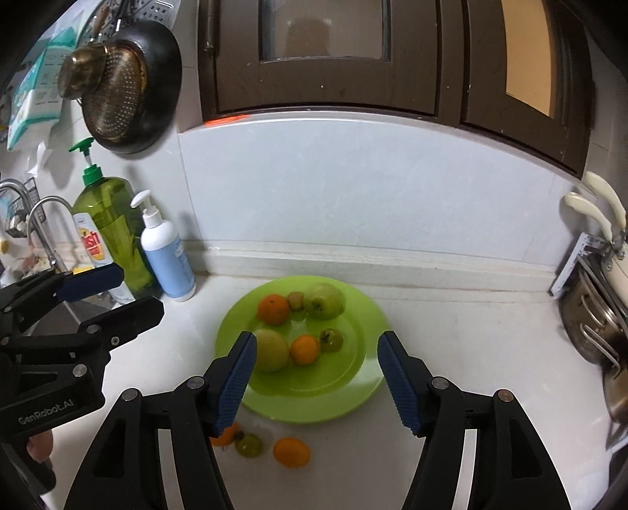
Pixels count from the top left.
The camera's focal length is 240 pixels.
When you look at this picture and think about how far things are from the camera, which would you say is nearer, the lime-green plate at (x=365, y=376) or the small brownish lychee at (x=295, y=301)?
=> the lime-green plate
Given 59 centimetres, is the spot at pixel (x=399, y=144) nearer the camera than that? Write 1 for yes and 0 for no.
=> 1
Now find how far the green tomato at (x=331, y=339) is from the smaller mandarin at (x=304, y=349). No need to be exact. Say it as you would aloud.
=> four centimetres
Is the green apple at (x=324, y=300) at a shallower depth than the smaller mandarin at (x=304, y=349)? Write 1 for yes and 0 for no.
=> 0
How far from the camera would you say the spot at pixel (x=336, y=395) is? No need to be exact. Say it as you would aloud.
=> twenty-four centimetres
